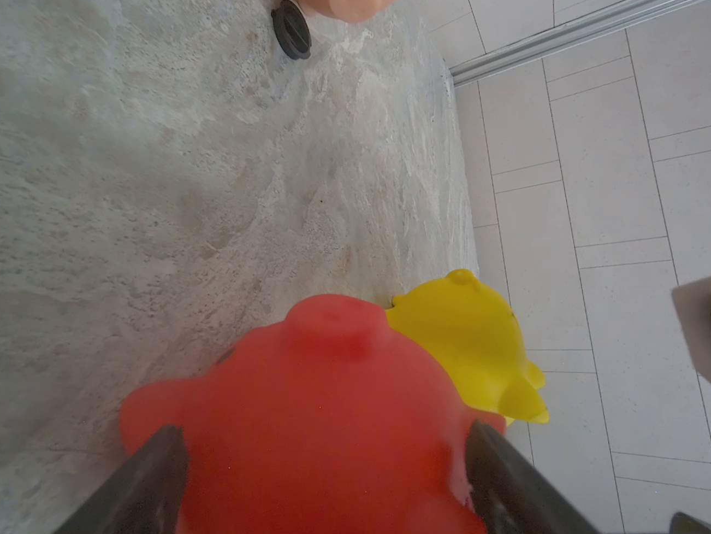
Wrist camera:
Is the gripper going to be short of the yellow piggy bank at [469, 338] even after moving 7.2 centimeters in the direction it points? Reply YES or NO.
YES
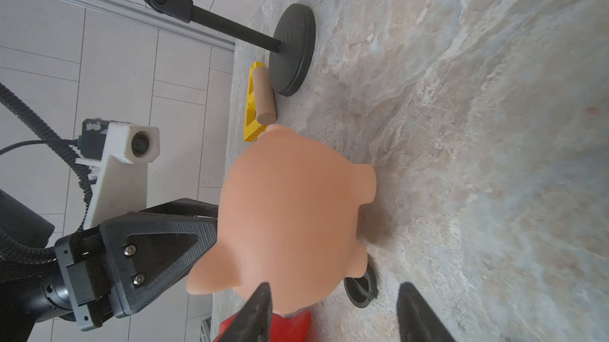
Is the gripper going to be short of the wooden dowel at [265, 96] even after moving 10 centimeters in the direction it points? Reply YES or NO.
YES
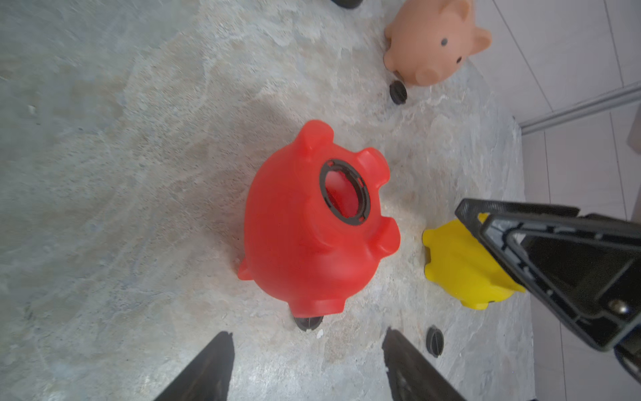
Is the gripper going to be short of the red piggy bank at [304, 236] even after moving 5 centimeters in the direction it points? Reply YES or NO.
NO
